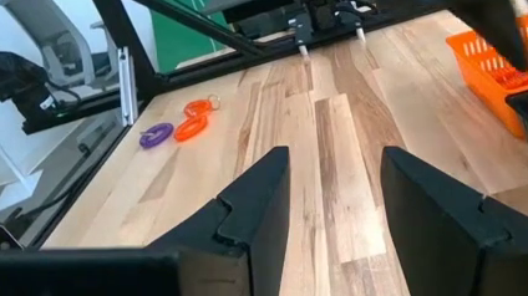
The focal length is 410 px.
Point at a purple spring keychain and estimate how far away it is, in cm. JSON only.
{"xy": [156, 134], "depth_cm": 59.4}
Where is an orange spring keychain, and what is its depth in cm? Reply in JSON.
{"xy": [198, 108], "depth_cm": 63.8}
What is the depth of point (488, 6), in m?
0.251
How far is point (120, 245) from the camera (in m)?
0.391
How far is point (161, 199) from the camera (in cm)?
44.4
